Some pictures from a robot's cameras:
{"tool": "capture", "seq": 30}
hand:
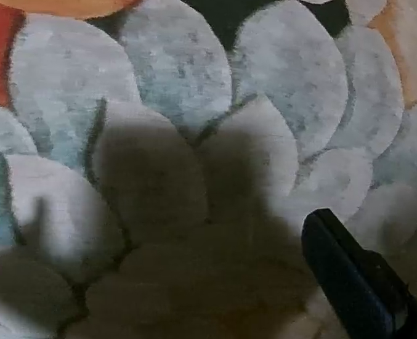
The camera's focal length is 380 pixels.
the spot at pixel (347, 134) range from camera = 226 millimeters.
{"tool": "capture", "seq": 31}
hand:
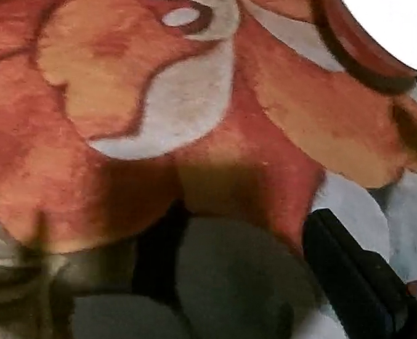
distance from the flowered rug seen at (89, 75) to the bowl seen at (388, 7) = 213 millimeters.
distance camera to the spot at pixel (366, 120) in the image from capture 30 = 233 millimeters.
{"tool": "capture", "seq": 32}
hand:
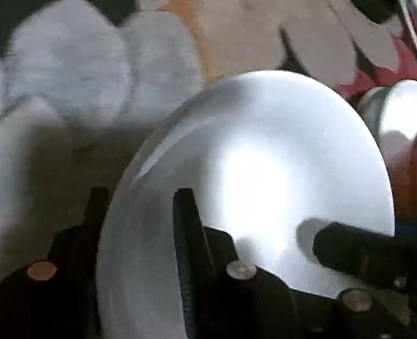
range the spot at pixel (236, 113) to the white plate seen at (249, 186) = 34 millimeters.
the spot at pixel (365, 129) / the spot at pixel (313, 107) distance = 22 millimeters.
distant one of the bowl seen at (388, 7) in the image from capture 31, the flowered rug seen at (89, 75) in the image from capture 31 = The bowl.
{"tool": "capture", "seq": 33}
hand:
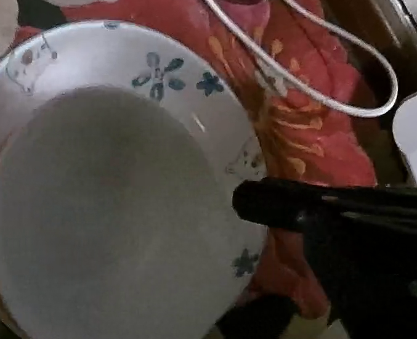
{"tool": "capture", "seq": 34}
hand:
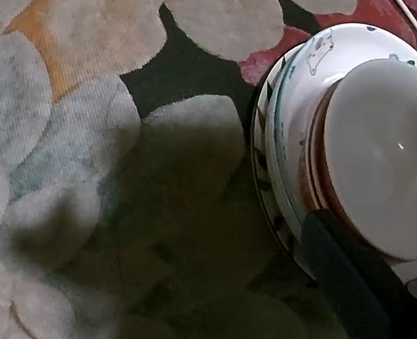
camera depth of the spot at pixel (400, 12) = 378 millimeters.
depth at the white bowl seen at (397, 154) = 186 millimeters.
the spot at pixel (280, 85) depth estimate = 220 millimeters.
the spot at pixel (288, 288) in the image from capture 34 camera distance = 249 millimeters.
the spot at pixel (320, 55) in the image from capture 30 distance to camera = 230 millimeters.
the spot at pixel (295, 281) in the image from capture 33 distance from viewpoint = 327 millimeters.
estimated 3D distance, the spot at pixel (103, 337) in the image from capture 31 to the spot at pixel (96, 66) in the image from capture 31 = 135 millimeters.
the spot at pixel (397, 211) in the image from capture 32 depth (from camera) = 252 millimeters.
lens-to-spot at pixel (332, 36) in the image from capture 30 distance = 238 millimeters.
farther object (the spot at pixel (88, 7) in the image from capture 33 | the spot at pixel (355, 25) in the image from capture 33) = The spot at pixel (355, 25) in the image from capture 33.
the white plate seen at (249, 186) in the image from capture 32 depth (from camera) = 149 millimeters.
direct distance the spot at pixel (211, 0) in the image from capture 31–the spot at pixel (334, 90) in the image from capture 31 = 96 millimeters.
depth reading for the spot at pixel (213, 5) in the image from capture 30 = 211 millimeters.
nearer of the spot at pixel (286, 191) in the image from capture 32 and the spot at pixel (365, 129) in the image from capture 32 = The spot at pixel (365, 129) in the image from capture 32.
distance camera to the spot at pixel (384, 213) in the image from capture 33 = 122 millimeters.
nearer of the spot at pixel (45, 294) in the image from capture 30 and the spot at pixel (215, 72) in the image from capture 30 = The spot at pixel (45, 294) in the image from capture 30.
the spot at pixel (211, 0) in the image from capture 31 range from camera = 216 millimeters.
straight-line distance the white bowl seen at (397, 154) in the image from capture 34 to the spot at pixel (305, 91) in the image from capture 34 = 86 millimeters.
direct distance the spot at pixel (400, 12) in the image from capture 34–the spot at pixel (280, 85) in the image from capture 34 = 276 millimeters.
